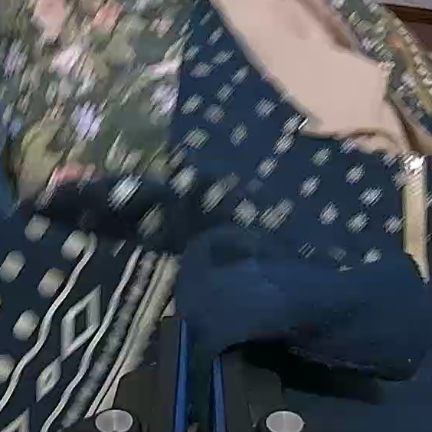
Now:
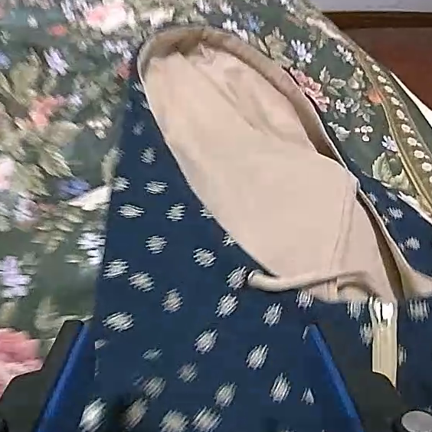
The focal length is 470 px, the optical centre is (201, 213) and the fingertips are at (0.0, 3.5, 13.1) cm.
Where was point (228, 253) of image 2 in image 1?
[283, 108]
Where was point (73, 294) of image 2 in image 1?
[144, 135]
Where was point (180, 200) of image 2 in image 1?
[243, 67]
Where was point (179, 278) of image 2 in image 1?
[244, 118]
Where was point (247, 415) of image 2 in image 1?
[302, 227]
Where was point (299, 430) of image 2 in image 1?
[346, 248]
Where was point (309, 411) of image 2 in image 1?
[354, 235]
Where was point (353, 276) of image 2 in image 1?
[387, 134]
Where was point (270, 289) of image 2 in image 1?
[319, 136]
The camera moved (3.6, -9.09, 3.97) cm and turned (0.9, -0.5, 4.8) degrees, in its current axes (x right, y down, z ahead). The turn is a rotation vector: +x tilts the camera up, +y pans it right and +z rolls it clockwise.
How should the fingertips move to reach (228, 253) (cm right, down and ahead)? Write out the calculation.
Match in image 1: (283, 108)
Lens distortion: small
Without the rotation = (283, 108) rotated by (-0.9, 0.5, -4.8) degrees = (278, 109)
Disparity in y = 109 - 253 = -144 px
Pixels from centre = 109 - 213 = -104 px
Depth = (focal length * move down - pixels from centre * move ahead) / disparity = (470 * (-9.09) - (-104) * 3.97) / (-144) = (-4272.3 - (-412.88)) / (-144) = -3859.42 / (-144) = 26.8 cm
Right of the camera = (x - centre x) * depth / focal length = (228 - 201) * 26.8 / 470 = 1.5 cm
Down from the camera = (y - centre y) * depth / focal length = (253 - 213) * 26.8 / 470 = 2.3 cm
From the fingertips = (right, down, depth) - fingertips = (1.5, 2.3, 26.8) - (0.0, 3.5, 13.1) = (1.5, -1.2, 13.7) cm
If I closed now, would that point be between the fingertips? no
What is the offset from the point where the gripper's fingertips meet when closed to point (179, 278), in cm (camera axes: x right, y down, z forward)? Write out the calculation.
Match in image 1: (244, 118)
Lens distortion: small
Without the rotation = (244, 118) rotated by (-0.9, 0.5, -4.8) degrees = (240, 122)
Disparity in y = 122 - 278 = -156 px
Pixels from centre = 122 - 213 = -91 px
Depth = (focal length * move down - pixels from centre * move ahead) / disparity = (470 * (-9.09) - (-91) * 3.97) / (-156) = (-4272.3 - (-361.27)) / (-156) = -3911.03 / (-156) = 25.1 cm
Right of the camera = (x - centre x) * depth / focal length = (179 - 201) * 25.1 / 470 = -1.2 cm
Down from the camera = (y - centre y) * depth / focal length = (278 - 213) * 25.1 / 470 = 3.5 cm
From the fingertips = (right, down, depth) - fingertips = (-1.2, 3.5, 25.1) - (0.0, 3.5, 13.1) = (-1.2, 0.0, 12.0) cm
If I closed now, would that point be between the fingertips? no
